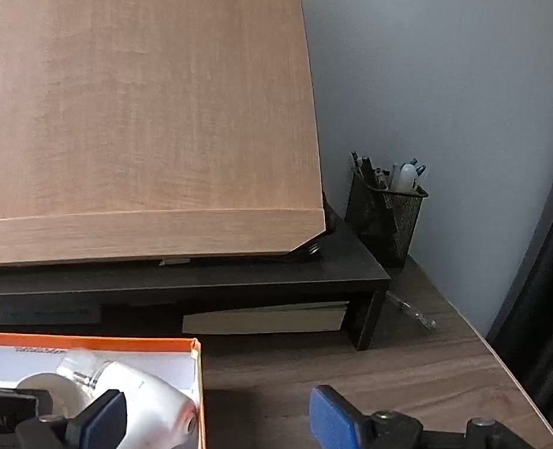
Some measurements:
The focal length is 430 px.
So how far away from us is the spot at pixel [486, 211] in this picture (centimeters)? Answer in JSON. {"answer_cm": 63.4}
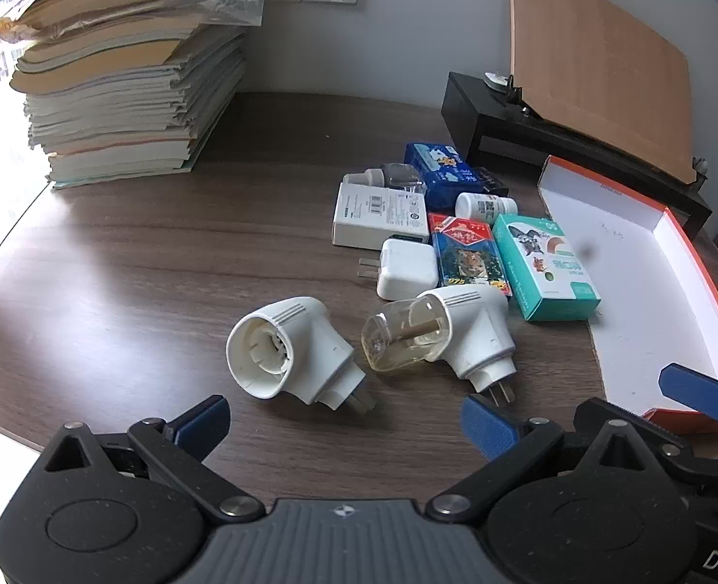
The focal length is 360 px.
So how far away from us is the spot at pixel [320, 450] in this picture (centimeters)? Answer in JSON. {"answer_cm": 18.6}
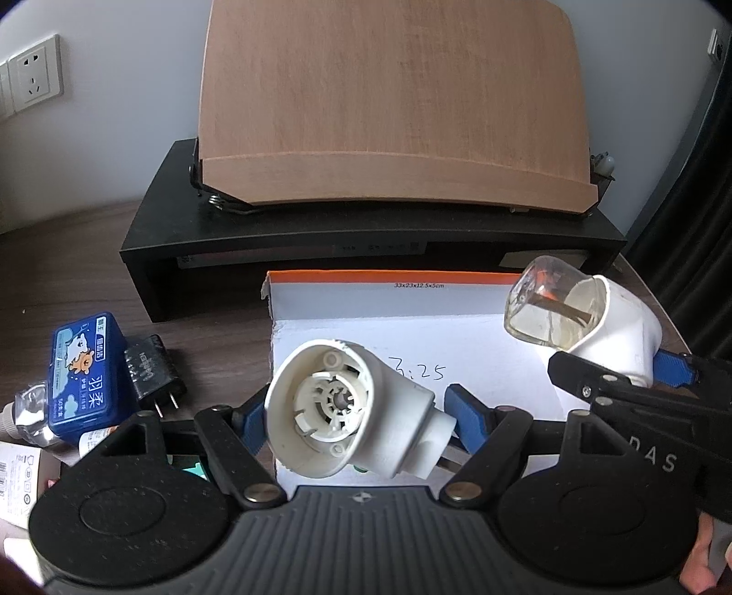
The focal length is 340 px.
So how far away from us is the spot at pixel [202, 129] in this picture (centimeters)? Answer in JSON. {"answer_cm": 19.7}
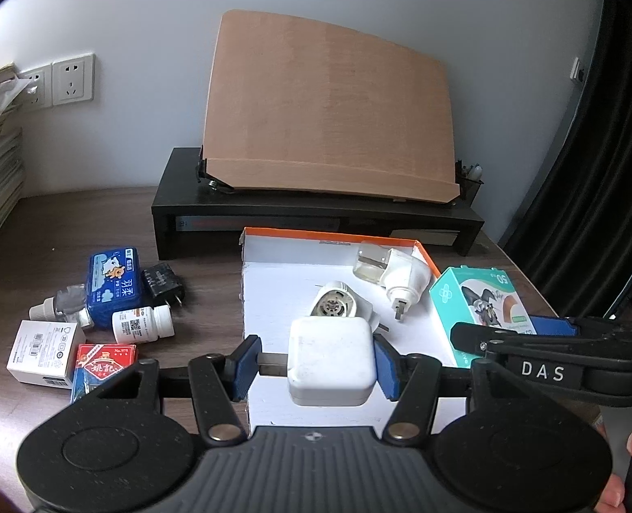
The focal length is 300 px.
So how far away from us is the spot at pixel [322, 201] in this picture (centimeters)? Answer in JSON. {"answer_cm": 35.9}
